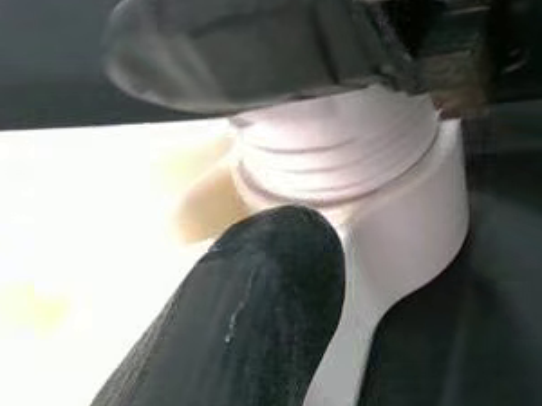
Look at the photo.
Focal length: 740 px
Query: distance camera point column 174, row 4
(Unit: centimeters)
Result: 12.5 centimeters or so.
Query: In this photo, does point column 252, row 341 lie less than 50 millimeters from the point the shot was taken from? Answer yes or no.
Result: no
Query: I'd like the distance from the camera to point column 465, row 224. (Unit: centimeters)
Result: That's 19.1 centimeters.
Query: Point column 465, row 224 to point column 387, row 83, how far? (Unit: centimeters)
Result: Roughly 8.4 centimeters.
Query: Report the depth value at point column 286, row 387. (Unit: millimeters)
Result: About 73 millimeters from the camera.
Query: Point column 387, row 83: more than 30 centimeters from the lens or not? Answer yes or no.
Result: no
